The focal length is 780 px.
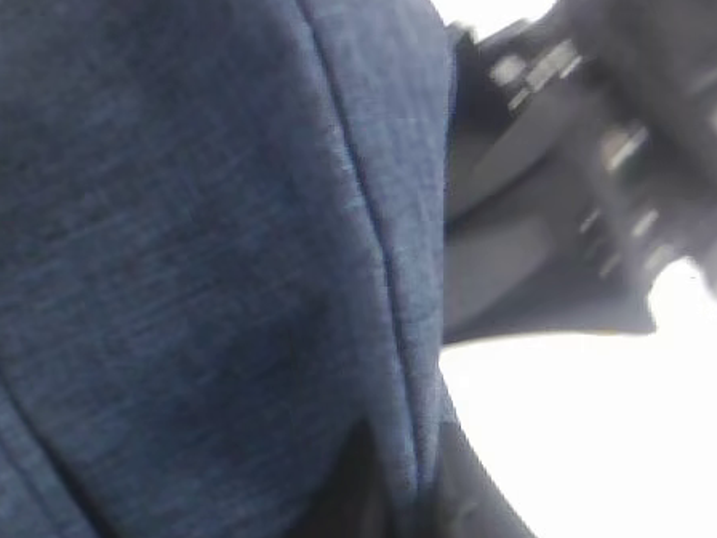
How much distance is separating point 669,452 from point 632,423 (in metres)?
0.02

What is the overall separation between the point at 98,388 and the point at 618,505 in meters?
0.28

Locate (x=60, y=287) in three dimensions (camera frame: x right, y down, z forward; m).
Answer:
(-0.042, 0.003, 0.113)

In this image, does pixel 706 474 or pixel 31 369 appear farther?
pixel 706 474

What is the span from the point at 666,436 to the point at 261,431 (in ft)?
0.91

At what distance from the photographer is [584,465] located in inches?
12.90

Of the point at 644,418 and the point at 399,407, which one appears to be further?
the point at 644,418

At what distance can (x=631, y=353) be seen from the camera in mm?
338

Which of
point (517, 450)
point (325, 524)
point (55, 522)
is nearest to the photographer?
point (325, 524)

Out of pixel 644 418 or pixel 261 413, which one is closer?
pixel 261 413

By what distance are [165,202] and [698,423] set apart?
0.31 meters

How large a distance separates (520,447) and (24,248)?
0.24 meters

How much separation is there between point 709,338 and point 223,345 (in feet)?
0.98

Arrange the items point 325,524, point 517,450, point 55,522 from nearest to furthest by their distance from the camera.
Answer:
point 325,524 → point 55,522 → point 517,450

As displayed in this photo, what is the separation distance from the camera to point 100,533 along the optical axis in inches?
4.49

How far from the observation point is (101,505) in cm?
11.5

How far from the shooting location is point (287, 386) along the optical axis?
0.11m

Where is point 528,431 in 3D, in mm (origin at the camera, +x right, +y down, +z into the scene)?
(70, 66, 319)

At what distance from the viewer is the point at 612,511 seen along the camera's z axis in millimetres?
331

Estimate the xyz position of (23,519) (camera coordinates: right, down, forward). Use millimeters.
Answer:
(-46, 35, 112)

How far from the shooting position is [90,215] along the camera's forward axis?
0.11 m

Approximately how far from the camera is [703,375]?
1.151 ft

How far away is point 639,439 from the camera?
1.108 ft
